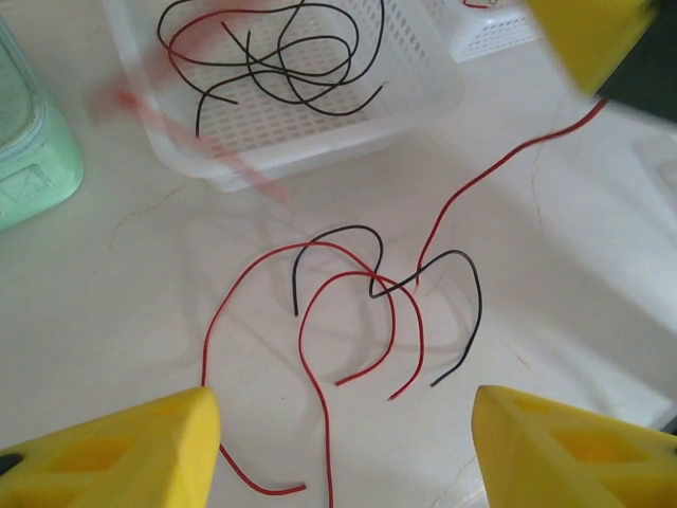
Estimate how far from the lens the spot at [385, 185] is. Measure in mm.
432mm

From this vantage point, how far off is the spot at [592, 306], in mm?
423mm

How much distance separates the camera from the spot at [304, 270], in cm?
38.6cm

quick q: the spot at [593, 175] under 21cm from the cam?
nope

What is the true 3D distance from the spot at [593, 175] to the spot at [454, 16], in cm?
24.8cm

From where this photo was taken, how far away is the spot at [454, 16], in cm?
40.0cm

